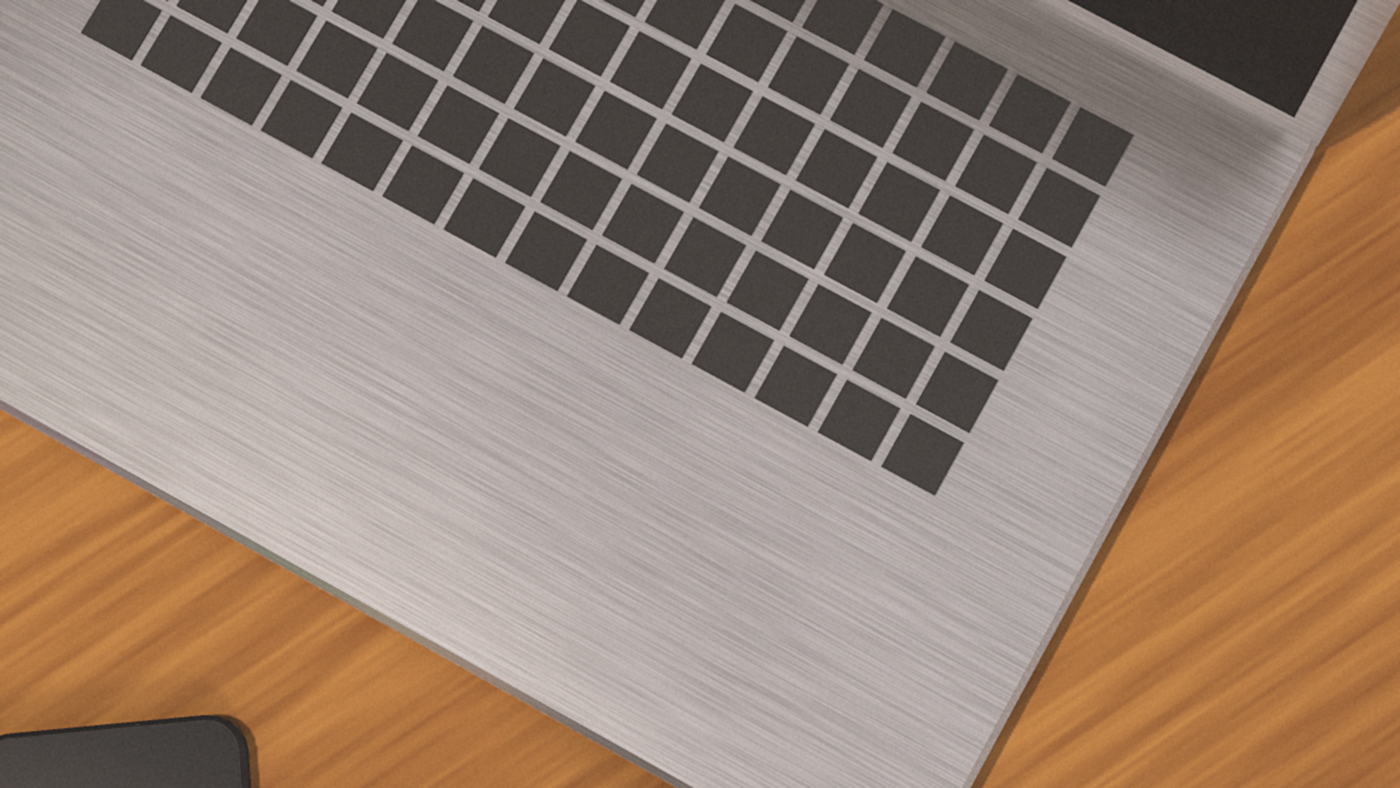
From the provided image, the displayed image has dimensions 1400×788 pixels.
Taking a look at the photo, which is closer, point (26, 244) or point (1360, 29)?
point (1360, 29)

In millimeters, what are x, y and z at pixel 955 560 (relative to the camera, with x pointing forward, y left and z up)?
(849, -67, -43)

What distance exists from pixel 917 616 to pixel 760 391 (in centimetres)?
7.2

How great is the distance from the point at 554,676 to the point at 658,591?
1.38 inches

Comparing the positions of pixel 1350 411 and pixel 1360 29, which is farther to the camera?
pixel 1350 411

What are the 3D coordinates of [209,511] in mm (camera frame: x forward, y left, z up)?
(858, 129, -31)

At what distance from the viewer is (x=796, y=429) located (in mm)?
856

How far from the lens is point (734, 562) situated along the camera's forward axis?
33.48 inches

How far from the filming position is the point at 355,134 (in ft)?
2.869

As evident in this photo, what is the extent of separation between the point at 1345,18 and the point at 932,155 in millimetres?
124

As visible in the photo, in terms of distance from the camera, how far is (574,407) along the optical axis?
0.860 m

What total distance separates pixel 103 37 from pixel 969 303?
24.5 centimetres

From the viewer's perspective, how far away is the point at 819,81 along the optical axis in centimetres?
87.3

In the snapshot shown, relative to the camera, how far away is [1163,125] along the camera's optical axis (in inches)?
34.17

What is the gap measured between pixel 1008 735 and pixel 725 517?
0.093 metres

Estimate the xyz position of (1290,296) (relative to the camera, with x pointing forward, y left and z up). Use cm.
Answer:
(87.0, -15.8, 2.6)

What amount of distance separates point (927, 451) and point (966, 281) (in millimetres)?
47

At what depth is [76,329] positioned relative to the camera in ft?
2.849

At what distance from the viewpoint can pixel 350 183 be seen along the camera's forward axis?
2.864 ft

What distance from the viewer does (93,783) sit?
0.849 m

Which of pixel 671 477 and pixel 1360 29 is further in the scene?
pixel 671 477
